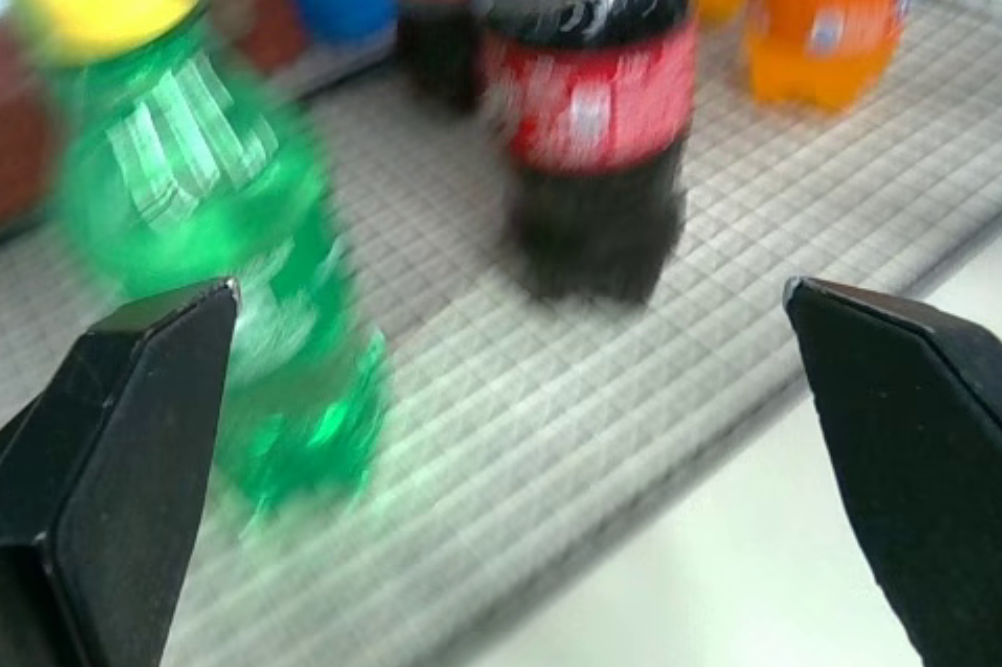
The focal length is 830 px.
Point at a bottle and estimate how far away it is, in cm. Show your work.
Position in the image: (588, 21)
Edge pixels: (486, 38), (695, 38)
Size in the image = 695 - 486 = 209 px
Actual size: about 6.0 cm
Depth = focal length * actual size / size in the image = 830 * 6.0 / 209 = 23.8 cm
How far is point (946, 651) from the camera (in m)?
0.073
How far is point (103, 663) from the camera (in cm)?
6.6
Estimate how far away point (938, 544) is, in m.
0.075
